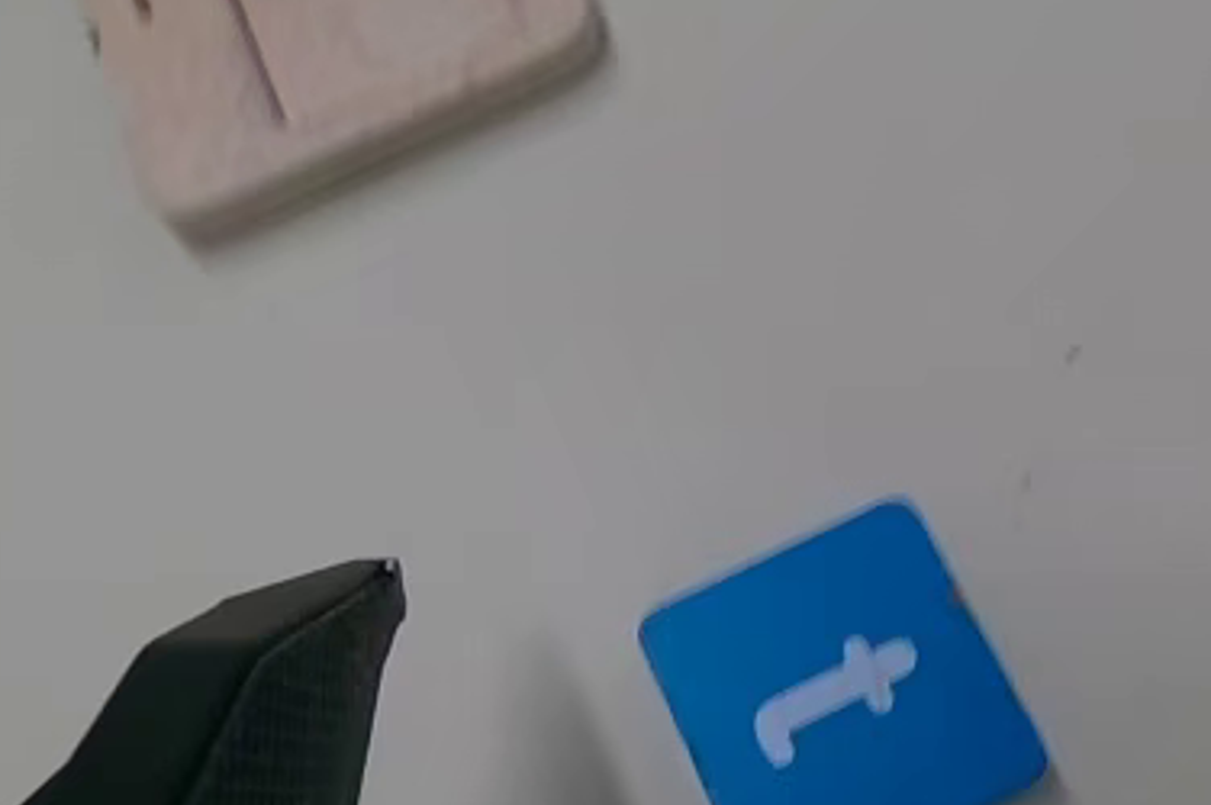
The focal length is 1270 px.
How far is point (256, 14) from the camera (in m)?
0.175
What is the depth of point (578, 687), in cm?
13.4
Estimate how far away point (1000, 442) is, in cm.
14.0
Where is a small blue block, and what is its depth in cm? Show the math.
Location: (839, 697)
Endpoints: (697, 768), (980, 635)
Size in the image = sqrt((980 - 697)**2 + (768 - 635)**2) = 313 px
Actual size ~ 3.0 cm
Depth = focal length * actual size / size in the image = 1270 * 3.0 / 313 = 12.2 cm
